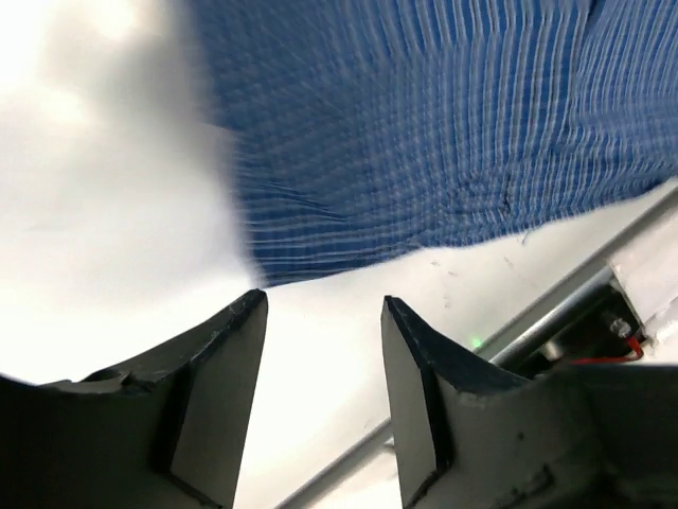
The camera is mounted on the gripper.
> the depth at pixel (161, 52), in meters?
0.151 meters
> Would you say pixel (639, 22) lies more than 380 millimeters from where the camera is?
No
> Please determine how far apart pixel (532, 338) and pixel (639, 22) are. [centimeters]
19.9 centimeters
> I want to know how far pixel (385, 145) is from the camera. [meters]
0.187 meters
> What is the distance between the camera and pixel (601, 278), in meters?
0.286 meters
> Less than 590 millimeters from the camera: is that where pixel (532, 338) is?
Yes
